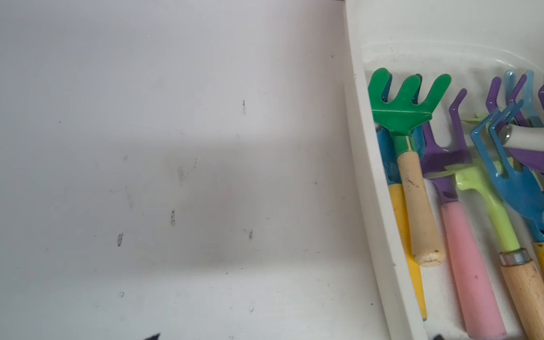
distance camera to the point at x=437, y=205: 9.4 inches
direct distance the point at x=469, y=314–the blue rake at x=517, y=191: 4.0 inches
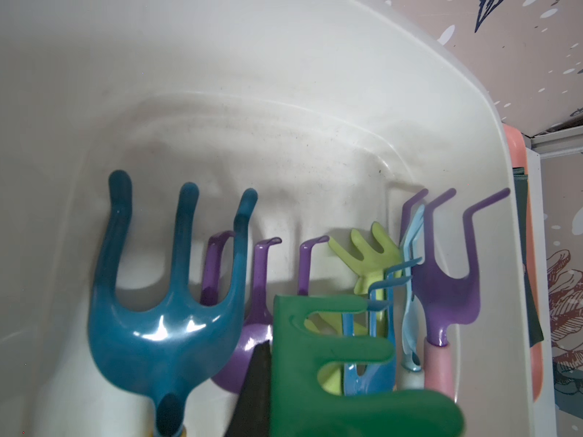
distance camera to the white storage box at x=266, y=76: 5.1 inches
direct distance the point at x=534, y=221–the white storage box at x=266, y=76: 22.8 inches
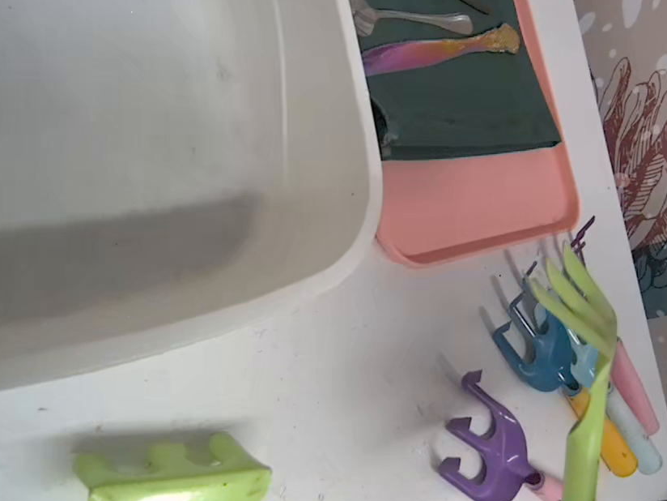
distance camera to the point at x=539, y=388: 16.4 inches
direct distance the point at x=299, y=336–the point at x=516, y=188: 10.2 inches
